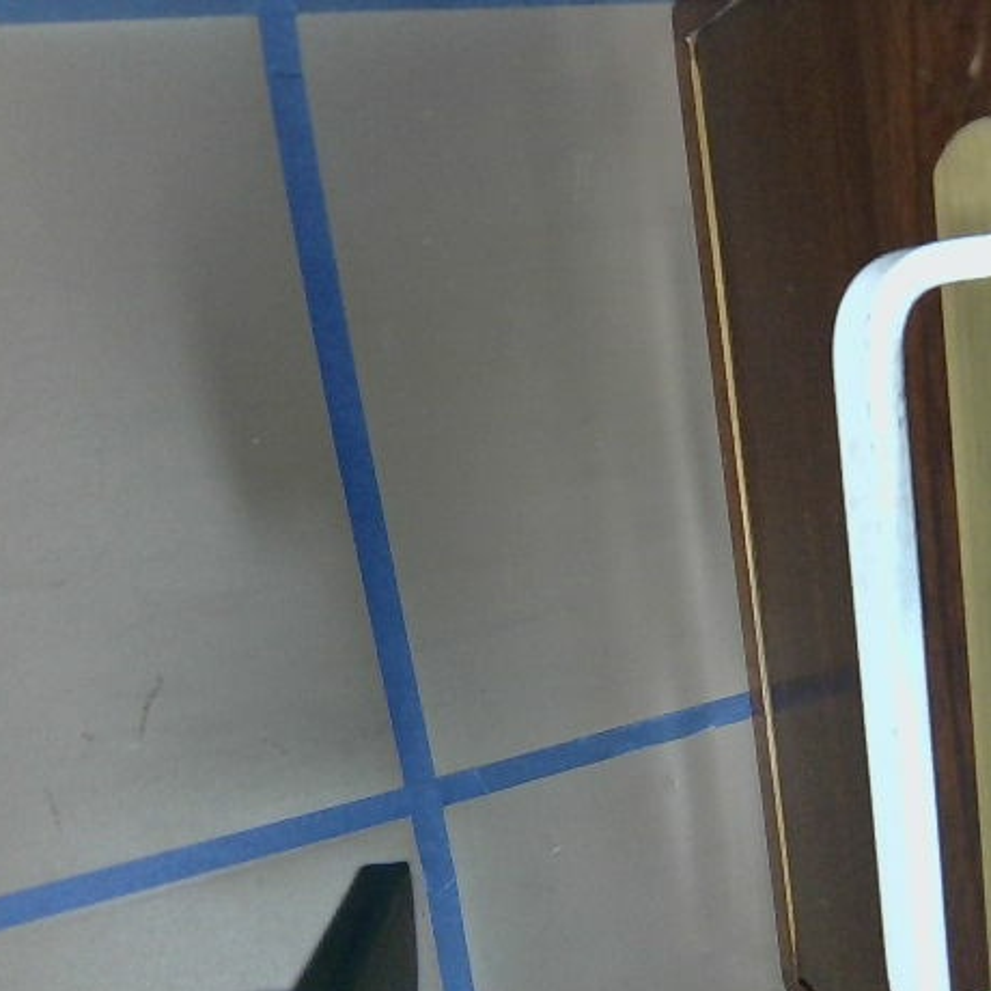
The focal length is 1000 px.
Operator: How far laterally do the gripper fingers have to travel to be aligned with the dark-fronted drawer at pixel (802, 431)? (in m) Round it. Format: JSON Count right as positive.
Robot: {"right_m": 0.03}
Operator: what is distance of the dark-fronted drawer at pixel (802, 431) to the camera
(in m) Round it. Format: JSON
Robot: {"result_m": 0.29}
